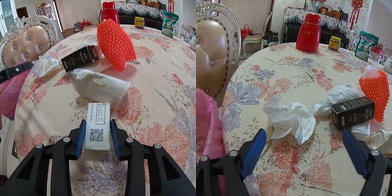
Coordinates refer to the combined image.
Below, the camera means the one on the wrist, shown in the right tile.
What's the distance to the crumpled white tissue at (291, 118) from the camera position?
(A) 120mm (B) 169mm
B
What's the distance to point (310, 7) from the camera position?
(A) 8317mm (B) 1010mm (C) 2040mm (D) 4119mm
C
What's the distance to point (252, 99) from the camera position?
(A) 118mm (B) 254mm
B
